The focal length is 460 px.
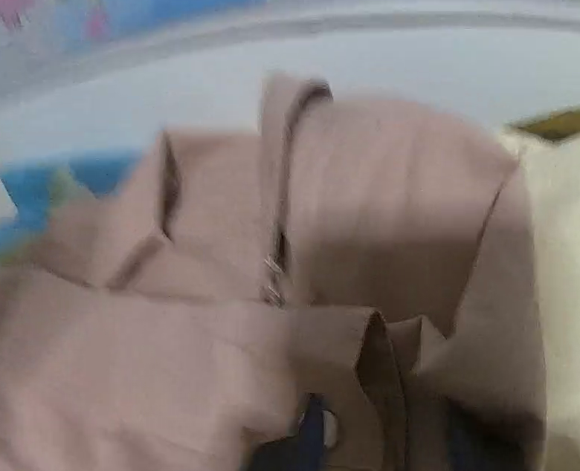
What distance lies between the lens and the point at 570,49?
0.229 meters

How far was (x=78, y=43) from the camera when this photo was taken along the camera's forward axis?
1.290 feet

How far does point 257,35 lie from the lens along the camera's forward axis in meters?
0.320

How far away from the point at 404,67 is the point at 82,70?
31.7 cm

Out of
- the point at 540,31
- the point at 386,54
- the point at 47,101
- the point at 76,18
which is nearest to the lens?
the point at 540,31

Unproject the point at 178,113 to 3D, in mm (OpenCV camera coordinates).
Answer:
(-101, -109, 395)

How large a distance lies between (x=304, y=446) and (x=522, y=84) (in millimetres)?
264

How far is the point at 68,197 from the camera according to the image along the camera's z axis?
512 mm

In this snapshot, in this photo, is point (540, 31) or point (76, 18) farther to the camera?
point (76, 18)

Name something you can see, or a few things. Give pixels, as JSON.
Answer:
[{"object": "pink jacket", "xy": [204, 361]}]

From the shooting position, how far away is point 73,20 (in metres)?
0.377

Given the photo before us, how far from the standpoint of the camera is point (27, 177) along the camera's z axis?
0.546 metres

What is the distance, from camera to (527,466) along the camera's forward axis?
0.074 metres

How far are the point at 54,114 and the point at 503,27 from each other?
46.0cm

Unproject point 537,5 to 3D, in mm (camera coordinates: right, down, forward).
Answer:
(140, -146, 225)

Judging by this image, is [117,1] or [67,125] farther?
[67,125]

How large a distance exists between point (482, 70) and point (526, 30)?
4.1cm

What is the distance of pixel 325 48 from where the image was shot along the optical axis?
1.006ft
